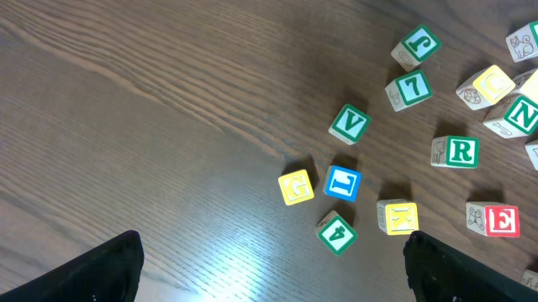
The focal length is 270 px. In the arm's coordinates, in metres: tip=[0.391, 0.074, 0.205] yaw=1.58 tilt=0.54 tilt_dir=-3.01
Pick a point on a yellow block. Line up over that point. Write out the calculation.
Yellow block: pixel (294, 181)
Spot straight below the gripper: (282, 198)
Error right in the image ≈ 0.012 m
Error up in the image ≈ 0.017 m
Image right, in the arm's axes = (cos(yaw), sin(yaw)) = (cos(1.58), sin(1.58)) = (-0.009, 1.000)
Image up, in the arm's axes = (-sin(yaw), cos(yaw)) = (-1.000, -0.009)
Move = error right × image right + error up × image up = 0.012 × (-0.009, 1.000) + 0.017 × (-1.000, -0.009) = (-0.017, 0.012) m
Goal = tip + move = (0.391, 0.074) + (-0.017, 0.012) = (0.374, 0.086) m
Distance to move = √((-0.017)² + 0.012²) = 0.021 m
Lined up before the move (within 0.02 m)? 0.021 ≥ 0.02, so no
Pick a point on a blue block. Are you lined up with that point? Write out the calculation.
Blue block: pixel (342, 180)
Spot straight below the gripper: (282, 198)
Error right in the image ≈ 0.059 m
Error up in the image ≈ 0.018 m
Image right, in the arm's axes = (cos(yaw), sin(yaw)) = (cos(1.58), sin(1.58)) = (-0.009, 1.000)
Image up, in the arm's axes = (-sin(yaw), cos(yaw)) = (-1.000, -0.009)
Move = error right × image right + error up × image up = 0.059 × (-0.009, 1.000) + 0.018 × (-1.000, -0.009) = (-0.019, 0.059) m
Goal = tip + move = (0.391, 0.074) + (-0.019, 0.059) = (0.372, 0.133) m
Distance to move = √((-0.019)² + 0.059²) = 0.062 m
Lined up (within 0.02 m)? 0.062 ≥ 0.02, so no
